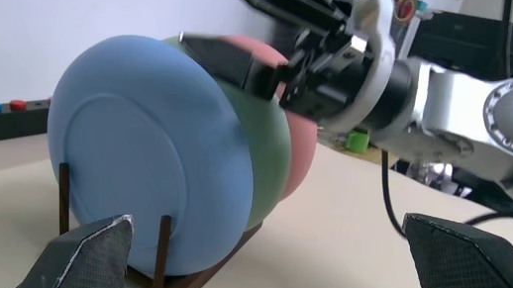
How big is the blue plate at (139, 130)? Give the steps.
True span ≈ 16.9 cm
Opposite edges: (100, 42), (202, 270)
Apparent span = √((202 - 100)² + (270 - 42)²) = 250 px
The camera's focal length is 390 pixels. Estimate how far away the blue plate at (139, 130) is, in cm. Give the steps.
Distance from the camera = focal length × true span / apparent span = 390 × 16.9 / 250 = 26.4 cm
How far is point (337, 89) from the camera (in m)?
0.23
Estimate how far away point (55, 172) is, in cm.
30.6
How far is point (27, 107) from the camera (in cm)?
55.9
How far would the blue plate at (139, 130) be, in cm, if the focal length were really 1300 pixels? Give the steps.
Distance from the camera = focal length × true span / apparent span = 1300 × 16.9 / 250 = 87.9 cm
